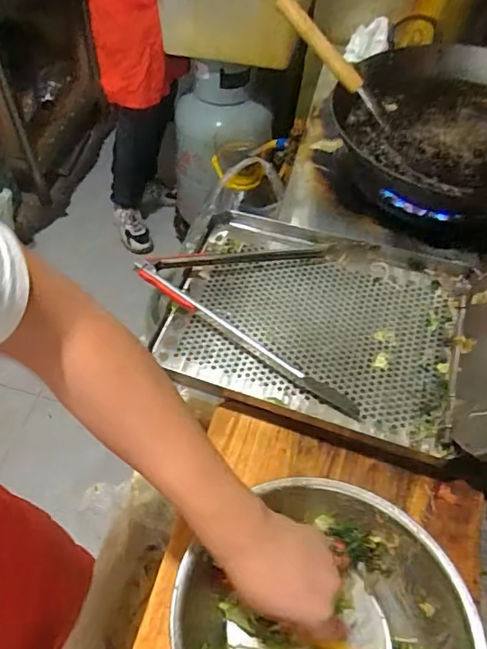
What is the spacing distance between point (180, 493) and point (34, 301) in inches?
7.10

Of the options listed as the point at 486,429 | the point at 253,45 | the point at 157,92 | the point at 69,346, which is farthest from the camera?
the point at 157,92

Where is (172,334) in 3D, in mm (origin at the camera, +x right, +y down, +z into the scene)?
(-102, 16, 681)

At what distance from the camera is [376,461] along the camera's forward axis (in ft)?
2.130

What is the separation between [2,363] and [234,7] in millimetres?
1155

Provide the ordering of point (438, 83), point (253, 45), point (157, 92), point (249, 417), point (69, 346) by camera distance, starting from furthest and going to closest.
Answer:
point (157, 92)
point (253, 45)
point (438, 83)
point (249, 417)
point (69, 346)

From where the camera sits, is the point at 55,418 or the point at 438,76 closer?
the point at 438,76

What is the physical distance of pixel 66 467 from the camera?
5.071 ft

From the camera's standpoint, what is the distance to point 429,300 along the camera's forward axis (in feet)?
2.475

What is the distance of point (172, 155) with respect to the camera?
6.348 ft

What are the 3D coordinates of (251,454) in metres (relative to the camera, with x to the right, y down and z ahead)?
(0.005, 0.167, 0.637)

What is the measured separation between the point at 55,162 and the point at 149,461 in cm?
193.8

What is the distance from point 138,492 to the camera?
29.20 inches

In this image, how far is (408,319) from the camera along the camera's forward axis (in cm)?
73.3

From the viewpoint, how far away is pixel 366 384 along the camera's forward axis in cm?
67.4

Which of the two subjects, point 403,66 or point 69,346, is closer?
point 69,346

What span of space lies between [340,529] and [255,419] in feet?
0.561

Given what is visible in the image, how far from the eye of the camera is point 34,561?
1.639 feet

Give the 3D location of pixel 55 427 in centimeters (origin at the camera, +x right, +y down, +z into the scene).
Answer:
(-62.1, 34.3, 154.2)

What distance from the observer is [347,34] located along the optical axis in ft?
4.243

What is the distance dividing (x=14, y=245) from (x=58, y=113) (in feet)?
6.493

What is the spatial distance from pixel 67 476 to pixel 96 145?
136.7 centimetres

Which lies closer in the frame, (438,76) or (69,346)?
(69,346)
